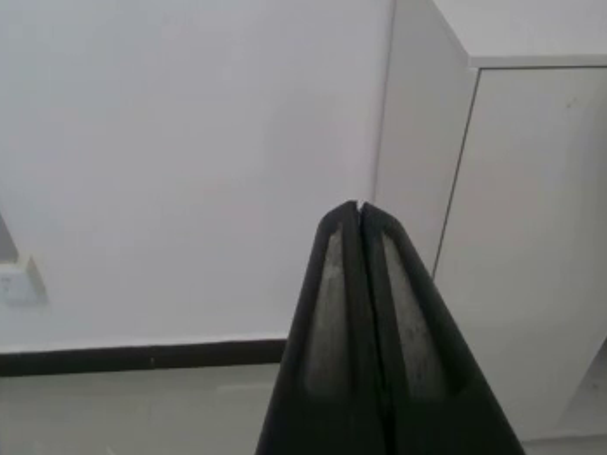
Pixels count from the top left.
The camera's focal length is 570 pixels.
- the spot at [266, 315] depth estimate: 1087mm.
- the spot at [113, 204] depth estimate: 885mm.
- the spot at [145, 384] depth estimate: 1126mm.
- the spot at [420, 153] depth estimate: 621mm.
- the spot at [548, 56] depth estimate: 450mm.
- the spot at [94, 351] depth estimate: 1100mm.
